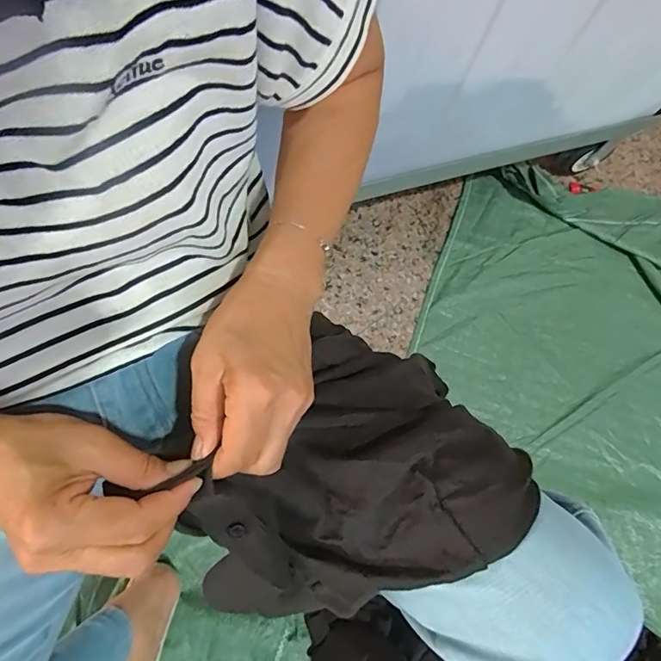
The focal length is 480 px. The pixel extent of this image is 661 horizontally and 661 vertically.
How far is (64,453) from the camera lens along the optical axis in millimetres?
262

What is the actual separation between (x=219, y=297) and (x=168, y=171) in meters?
0.101

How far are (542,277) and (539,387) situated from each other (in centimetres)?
22.1

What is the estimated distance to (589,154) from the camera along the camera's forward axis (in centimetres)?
91.5

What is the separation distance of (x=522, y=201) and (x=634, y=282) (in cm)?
25.9

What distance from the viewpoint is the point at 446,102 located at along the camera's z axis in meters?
0.603

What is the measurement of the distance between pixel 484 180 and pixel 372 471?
80.8cm

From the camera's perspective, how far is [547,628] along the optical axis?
1.000 ft

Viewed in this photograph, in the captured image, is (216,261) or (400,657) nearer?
(216,261)

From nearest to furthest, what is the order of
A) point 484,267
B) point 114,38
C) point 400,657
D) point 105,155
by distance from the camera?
point 114,38
point 105,155
point 400,657
point 484,267

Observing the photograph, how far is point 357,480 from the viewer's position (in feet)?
1.076

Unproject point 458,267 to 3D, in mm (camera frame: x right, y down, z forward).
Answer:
(233, -115, 879)

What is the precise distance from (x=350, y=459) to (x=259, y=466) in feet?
0.233

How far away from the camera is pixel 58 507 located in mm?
237

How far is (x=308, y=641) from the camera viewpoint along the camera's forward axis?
2.059 ft

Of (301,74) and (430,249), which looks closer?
(301,74)

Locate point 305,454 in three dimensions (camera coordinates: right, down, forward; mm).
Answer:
(-18, 88, 344)

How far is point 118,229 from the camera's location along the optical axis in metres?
0.240

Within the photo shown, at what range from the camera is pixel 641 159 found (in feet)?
3.364

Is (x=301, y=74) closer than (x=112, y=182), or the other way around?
(x=112, y=182)

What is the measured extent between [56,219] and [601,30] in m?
0.801

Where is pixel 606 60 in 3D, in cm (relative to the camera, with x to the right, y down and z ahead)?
(40.1, -39.2, 70.0)

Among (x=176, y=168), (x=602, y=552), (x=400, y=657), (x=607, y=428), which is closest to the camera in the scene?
(x=176, y=168)
